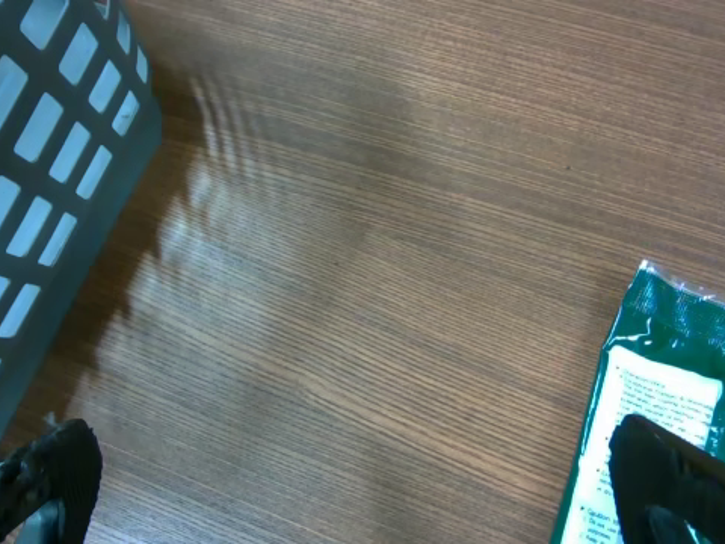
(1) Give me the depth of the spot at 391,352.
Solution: Its depth is about 26.0 cm.
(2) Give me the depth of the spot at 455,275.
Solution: Its depth is about 26.7 cm.
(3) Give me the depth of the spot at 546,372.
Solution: Its depth is about 25.2 cm.
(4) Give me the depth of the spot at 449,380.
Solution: Its depth is about 25.4 cm.
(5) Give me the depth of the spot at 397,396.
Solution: Its depth is about 25.4 cm.
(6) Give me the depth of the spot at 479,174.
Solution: Its depth is about 28.1 cm.
